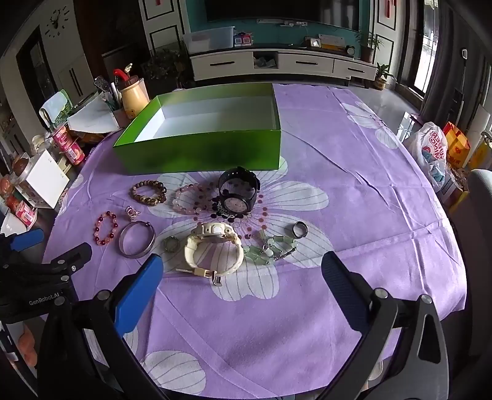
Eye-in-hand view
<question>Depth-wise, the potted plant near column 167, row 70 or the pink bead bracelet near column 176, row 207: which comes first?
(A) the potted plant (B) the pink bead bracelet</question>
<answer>(B)</answer>
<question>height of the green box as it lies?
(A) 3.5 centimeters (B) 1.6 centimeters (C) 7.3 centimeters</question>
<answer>(C)</answer>
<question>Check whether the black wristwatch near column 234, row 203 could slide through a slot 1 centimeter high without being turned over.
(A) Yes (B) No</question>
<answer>(B)</answer>
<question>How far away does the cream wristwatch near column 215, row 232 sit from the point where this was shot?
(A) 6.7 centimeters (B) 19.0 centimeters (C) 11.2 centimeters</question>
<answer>(B)</answer>
